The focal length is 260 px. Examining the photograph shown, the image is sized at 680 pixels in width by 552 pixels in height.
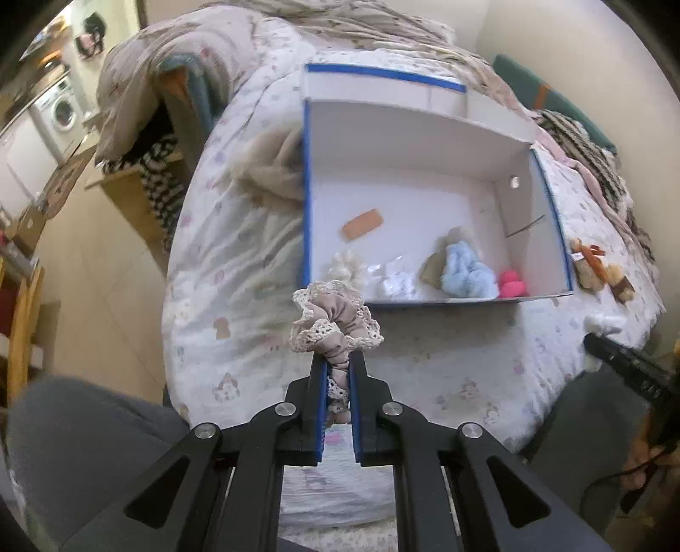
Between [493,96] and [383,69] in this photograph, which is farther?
[493,96]

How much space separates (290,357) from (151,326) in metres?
0.80

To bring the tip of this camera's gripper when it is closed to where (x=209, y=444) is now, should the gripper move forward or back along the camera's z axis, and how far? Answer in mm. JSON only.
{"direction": "back", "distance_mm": 73}

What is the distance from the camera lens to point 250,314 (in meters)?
0.30

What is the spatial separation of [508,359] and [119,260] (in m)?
1.32

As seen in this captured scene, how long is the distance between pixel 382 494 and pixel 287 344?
209 millimetres

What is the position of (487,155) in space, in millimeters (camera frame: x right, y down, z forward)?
(233, -208, 318)

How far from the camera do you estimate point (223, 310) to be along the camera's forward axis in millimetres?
296

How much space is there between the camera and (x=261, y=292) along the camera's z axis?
312 millimetres

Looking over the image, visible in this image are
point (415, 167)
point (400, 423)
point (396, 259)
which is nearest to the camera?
point (400, 423)

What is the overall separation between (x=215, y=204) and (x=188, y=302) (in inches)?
5.83

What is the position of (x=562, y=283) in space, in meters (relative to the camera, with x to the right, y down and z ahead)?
(0.303, -0.008, 0.256)

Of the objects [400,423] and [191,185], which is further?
[191,185]

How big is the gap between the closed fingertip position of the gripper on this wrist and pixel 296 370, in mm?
166

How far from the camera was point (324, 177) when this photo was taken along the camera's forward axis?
1.171 feet

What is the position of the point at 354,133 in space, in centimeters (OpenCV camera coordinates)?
(2.2, -20.3, 29.8)

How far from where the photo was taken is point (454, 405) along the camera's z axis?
274mm

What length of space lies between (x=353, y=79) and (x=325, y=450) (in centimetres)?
59.5

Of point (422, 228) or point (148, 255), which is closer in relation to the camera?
point (422, 228)

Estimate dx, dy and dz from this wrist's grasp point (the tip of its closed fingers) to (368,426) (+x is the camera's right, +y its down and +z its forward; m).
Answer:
(0.010, 0.008, -0.057)

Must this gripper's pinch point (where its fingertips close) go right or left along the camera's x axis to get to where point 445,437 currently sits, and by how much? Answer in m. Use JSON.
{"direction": "right", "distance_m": 0.033}

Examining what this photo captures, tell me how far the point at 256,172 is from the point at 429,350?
0.34m

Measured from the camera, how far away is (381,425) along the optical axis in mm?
74

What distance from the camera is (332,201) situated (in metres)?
0.35

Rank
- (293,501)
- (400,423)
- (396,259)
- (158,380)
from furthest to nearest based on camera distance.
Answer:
(158,380) → (396,259) → (293,501) → (400,423)

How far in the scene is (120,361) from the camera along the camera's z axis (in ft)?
2.33

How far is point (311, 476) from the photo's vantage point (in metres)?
0.22
